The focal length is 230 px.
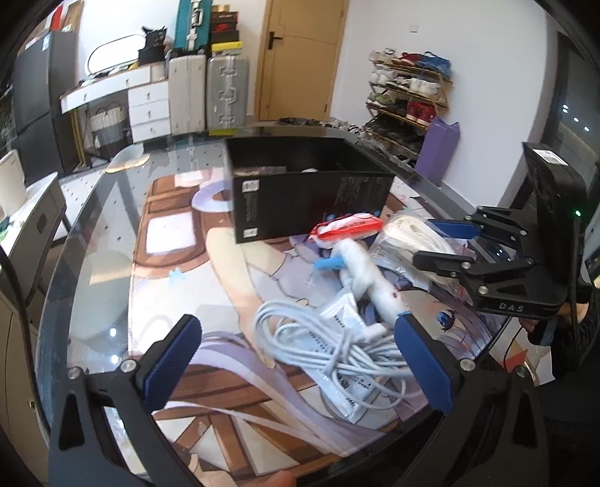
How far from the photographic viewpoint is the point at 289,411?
0.399ft

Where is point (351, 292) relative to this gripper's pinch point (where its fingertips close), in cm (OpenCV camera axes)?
(4.1, -0.2, 4.1)

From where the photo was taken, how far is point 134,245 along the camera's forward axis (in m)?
0.205

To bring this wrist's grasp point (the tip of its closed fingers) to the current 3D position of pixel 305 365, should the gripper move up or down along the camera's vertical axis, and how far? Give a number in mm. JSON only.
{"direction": "down", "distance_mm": 43}

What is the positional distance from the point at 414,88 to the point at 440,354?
1.777 metres

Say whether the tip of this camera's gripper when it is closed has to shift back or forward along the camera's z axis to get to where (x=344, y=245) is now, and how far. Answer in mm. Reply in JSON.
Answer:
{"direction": "forward", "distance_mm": 55}

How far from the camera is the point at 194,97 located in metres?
1.396

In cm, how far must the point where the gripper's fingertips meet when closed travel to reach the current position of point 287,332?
3.3

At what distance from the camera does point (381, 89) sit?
161.2 centimetres

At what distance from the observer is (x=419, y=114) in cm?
127.4

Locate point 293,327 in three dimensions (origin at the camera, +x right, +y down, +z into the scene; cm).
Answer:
(-0.4, 5.4, 15.2)

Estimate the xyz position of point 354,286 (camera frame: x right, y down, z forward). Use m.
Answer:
(0.043, 0.028, 0.172)

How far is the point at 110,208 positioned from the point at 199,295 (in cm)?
23.0

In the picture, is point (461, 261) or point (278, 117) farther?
point (278, 117)

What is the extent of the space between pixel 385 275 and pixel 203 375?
18.7 centimetres

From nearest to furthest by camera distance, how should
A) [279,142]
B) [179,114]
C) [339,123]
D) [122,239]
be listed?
[122,239]
[279,142]
[179,114]
[339,123]

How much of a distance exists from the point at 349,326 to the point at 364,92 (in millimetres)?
2524

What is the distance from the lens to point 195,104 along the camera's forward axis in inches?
56.94

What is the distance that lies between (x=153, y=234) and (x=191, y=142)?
35.2cm

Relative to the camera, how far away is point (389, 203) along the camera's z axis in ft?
1.096

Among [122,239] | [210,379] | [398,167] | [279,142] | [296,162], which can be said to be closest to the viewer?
[210,379]

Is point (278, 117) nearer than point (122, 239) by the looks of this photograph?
No

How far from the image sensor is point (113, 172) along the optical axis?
335mm

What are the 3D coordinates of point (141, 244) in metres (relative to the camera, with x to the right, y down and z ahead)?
(-0.169, -0.005, 0.206)

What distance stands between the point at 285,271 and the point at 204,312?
0.269 ft

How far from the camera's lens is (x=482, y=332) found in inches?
6.94

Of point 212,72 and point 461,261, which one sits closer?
point 461,261
